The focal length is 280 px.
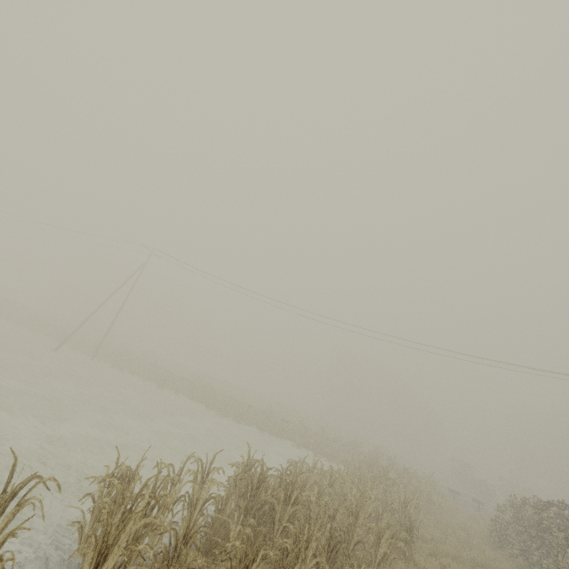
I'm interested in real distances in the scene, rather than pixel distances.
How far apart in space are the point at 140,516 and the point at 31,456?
256 inches

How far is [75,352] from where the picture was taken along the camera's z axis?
1118 inches

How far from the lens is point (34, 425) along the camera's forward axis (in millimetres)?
10375

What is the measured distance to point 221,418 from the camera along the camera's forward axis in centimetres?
2444

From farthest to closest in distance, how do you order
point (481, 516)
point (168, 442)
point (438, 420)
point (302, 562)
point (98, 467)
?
point (438, 420), point (481, 516), point (168, 442), point (98, 467), point (302, 562)

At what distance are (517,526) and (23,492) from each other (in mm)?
21469

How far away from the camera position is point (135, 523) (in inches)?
173

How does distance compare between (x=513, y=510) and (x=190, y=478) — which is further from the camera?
(x=513, y=510)

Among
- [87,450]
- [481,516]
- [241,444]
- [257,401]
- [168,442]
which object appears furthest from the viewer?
[257,401]

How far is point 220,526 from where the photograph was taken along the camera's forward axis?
6.27 m

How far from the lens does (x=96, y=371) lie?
999 inches

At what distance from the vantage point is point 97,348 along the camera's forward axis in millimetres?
27422

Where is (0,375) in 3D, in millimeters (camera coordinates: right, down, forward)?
(-14087, 4519, 14109)

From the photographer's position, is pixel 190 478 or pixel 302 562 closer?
pixel 302 562

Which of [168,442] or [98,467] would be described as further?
[168,442]

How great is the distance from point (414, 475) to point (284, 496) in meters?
15.3

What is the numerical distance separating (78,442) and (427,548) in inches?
538
